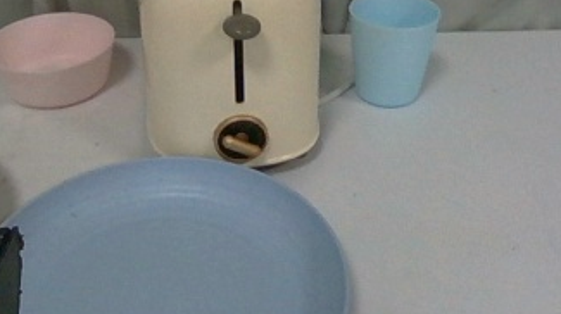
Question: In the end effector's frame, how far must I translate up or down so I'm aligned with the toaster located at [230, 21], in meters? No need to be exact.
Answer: The up/down move of the end effector in its own frame that lines it up with the toaster located at [230, 21] is 0.12 meters down.

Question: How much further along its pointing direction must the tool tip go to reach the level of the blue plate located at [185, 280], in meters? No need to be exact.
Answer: Roughly 0.23 meters ahead of the tips.

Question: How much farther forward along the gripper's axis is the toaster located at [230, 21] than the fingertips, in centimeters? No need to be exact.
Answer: 33 centimeters along the approach axis.

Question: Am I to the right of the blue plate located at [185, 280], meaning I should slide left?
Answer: yes

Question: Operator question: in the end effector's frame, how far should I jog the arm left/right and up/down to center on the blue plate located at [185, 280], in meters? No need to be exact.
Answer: Move the gripper 0.03 meters left and 0.26 meters down.

